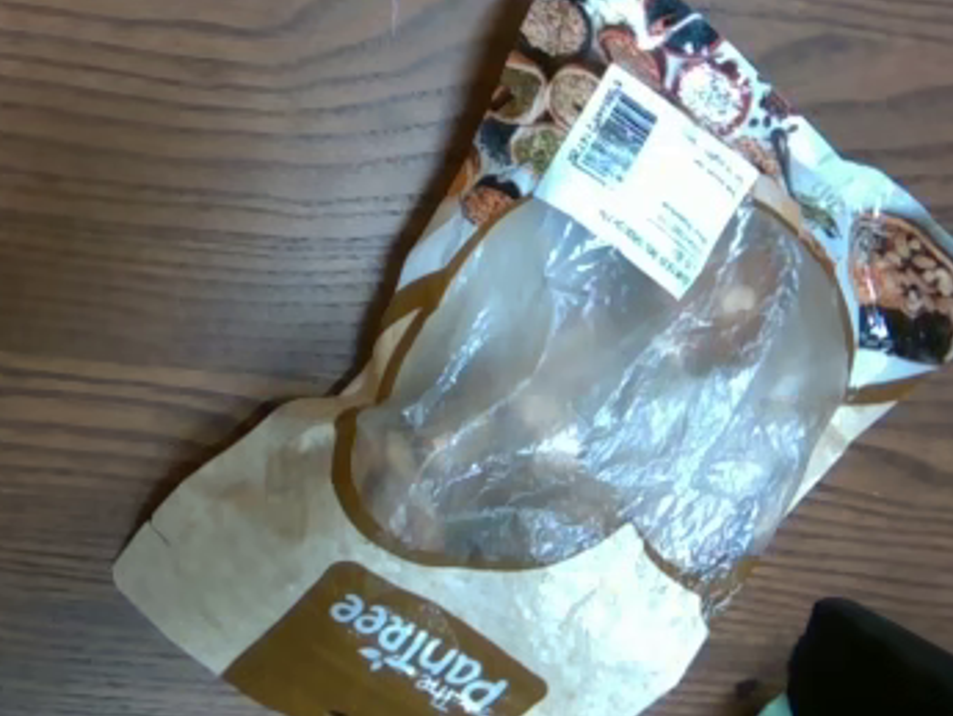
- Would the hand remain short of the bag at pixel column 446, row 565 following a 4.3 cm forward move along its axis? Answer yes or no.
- Yes.
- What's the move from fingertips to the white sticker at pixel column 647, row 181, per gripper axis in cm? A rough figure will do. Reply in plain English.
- 7 cm right, 1 cm up and 14 cm forward in the gripper frame.
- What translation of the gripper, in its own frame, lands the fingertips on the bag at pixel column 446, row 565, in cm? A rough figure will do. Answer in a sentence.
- In the end effector's own frame, reaching the bag at pixel column 446, row 565 takes a move of 2 cm right, 8 cm down and 10 cm forward.
